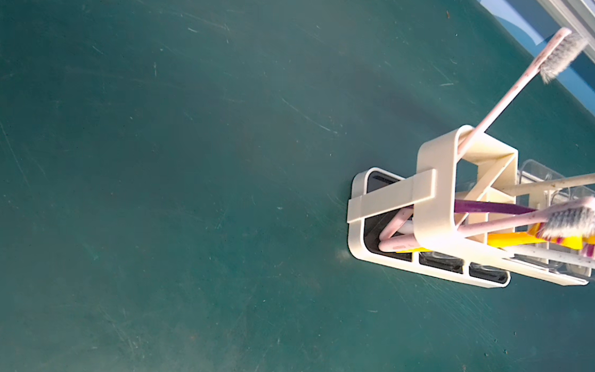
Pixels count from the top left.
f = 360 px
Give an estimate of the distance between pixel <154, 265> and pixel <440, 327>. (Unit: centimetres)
Straight line: 30.1 cm.
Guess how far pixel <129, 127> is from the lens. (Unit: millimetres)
That's 261 mm.
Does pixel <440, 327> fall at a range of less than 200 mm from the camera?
no
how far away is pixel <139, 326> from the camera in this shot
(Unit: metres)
About 0.230 m from the camera.
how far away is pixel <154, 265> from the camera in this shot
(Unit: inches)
Maybe 9.7 in.
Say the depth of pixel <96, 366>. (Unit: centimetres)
It's roughly 21.2 cm from the lens.
